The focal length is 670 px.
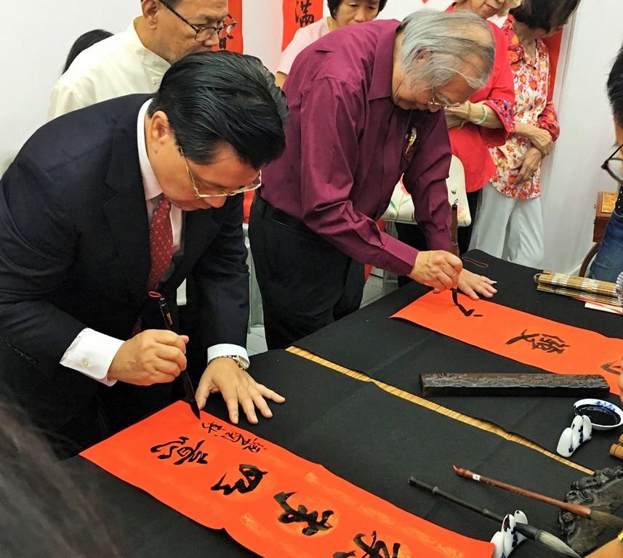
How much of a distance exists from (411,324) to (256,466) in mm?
645

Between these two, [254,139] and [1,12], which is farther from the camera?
[1,12]

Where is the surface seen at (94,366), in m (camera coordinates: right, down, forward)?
(-0.39, 0.16, 1.21)

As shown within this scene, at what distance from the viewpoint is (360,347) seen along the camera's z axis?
1.47 meters

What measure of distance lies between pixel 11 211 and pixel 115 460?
46 cm

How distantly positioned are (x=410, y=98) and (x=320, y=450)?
91 centimetres

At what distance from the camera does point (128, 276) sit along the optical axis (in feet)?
4.17

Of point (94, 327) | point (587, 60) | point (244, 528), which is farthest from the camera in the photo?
point (587, 60)

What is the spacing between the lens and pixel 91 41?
2.15m

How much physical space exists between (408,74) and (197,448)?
984 millimetres

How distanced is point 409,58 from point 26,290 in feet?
3.23

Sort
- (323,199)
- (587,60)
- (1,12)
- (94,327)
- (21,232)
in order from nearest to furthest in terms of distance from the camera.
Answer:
(21,232) < (94,327) < (323,199) < (1,12) < (587,60)

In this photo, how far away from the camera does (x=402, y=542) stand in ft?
3.05

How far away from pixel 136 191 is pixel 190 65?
0.25m

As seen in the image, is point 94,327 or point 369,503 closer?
point 369,503

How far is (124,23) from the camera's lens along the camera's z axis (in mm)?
2641

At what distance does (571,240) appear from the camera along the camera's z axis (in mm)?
3979

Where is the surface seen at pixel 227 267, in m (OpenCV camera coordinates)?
(-0.19, -0.03, 1.53)

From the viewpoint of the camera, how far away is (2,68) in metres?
2.26

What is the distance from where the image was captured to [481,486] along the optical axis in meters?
1.05

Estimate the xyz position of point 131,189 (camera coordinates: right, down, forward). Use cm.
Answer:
(-32, -16, 120)

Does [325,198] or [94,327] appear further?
[325,198]

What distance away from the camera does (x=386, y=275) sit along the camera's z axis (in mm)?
3625
